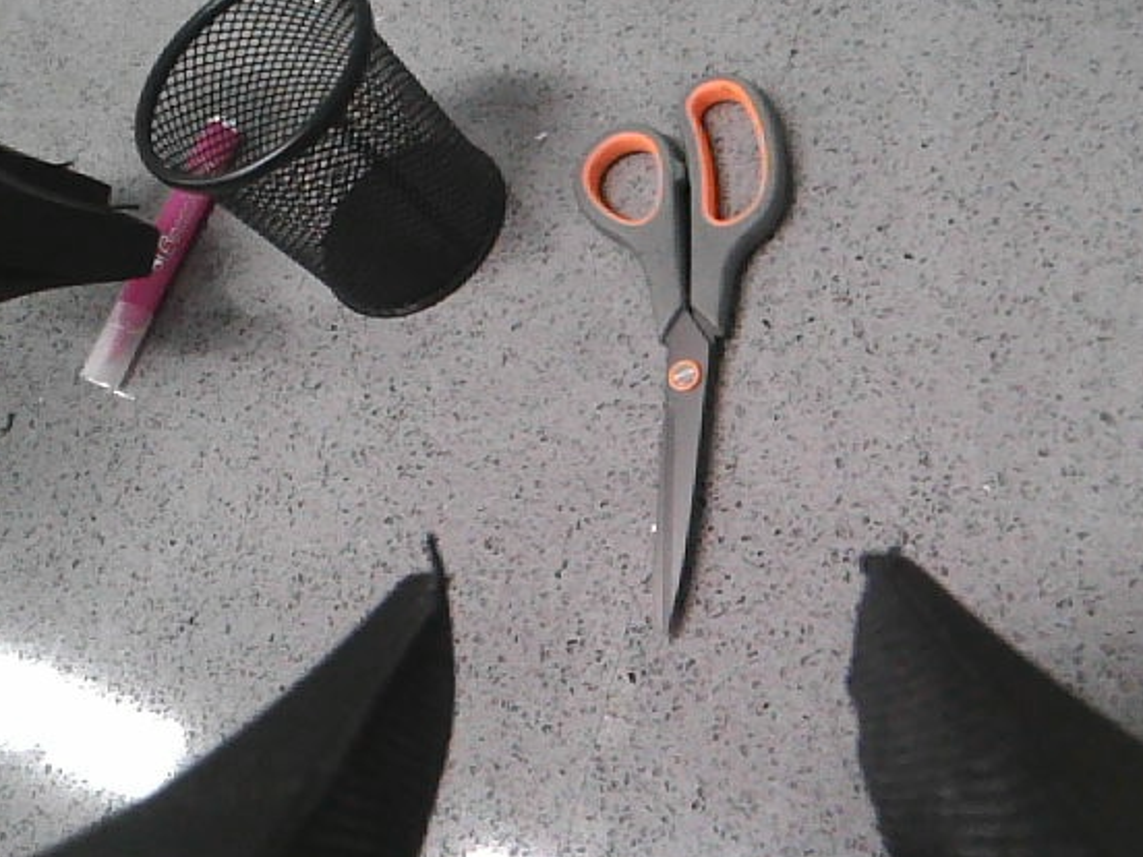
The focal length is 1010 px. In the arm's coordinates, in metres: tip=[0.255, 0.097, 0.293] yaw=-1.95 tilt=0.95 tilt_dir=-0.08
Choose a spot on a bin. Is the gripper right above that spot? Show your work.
Bin: pixel (332, 135)
Spot straight below the gripper: (934, 806)
Offset right in the picture ≈ -0.133 m
Offset up in the picture ≈ 0.189 m
Picture right, in the arm's axes = (cos(yaw), sin(yaw)) = (cos(-1.95), sin(-1.95)) = (-0.370, -0.929)
Picture up, in the arm's axes = (-sin(yaw), cos(yaw)) = (0.929, -0.370)
Move = offset right · picture right + offset up · picture up = -0.133 · (-0.370, -0.929) + 0.189 · (0.929, -0.370) = (0.225, 0.054) m
Target = tip + move = (0.255, 0.097) + (0.225, 0.054) = (0.480, 0.151) m
Length of the move = √(0.225² + 0.054²) = 0.231 m
Lined up (within 0.02 m)? 0.231 ≥ 0.02, so no
